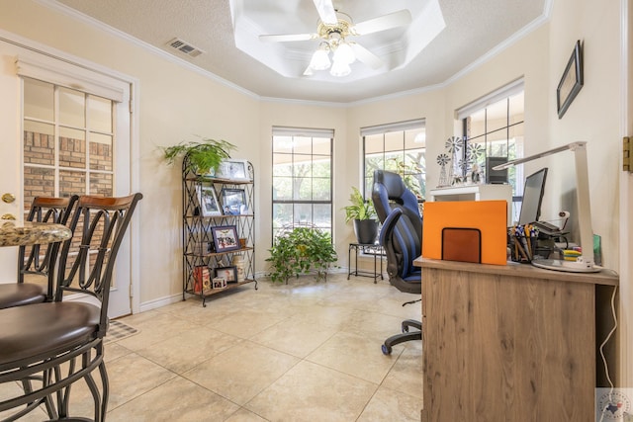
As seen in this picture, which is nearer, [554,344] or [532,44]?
[554,344]

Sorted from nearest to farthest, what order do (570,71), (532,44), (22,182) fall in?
(570,71) → (22,182) → (532,44)

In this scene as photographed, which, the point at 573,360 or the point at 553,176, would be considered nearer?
the point at 573,360

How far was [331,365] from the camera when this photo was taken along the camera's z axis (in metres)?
1.81

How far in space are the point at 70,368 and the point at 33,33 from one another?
7.85ft

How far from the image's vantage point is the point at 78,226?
8.31 feet

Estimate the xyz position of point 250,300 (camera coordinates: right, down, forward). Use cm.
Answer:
(-71, 97, 307)

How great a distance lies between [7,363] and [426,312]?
1.36 metres

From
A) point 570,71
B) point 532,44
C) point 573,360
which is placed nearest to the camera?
point 573,360

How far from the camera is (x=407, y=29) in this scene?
2951 mm

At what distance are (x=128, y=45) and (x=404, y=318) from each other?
3.56 metres

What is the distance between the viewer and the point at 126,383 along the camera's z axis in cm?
161

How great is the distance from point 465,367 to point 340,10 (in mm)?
2952

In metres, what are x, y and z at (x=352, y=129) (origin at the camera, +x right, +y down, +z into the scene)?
(0.54, -1.22, 4.27)

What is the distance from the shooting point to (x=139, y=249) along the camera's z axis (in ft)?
8.86

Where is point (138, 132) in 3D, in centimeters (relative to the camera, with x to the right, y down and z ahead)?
(-169, -74, 270)

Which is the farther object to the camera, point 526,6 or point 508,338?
point 526,6

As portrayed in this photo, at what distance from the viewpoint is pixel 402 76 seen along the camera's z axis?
3.40 m

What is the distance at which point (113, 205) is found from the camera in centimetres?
117

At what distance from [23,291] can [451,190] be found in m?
3.17

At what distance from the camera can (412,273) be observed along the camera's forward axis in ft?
6.51

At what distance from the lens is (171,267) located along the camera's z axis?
9.78 feet

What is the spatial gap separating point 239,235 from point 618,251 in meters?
3.44
